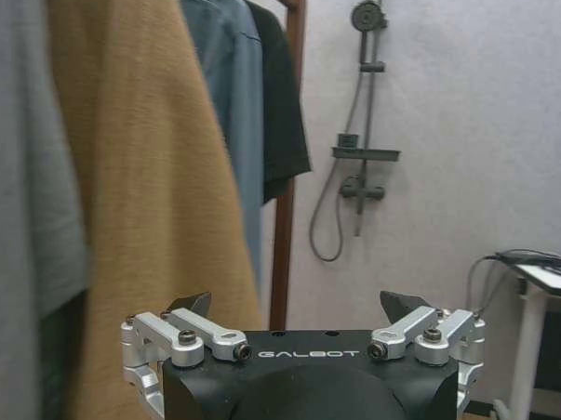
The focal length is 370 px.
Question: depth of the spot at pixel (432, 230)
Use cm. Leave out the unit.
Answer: 161.4

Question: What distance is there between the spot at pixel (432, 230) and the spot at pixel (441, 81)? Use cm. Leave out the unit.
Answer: 64.2

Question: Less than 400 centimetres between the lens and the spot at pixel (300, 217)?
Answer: Yes.

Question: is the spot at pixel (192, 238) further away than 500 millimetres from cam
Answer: No.

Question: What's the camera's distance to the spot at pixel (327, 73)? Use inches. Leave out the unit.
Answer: 65.6

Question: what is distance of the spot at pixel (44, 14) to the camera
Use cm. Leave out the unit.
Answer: 22.1

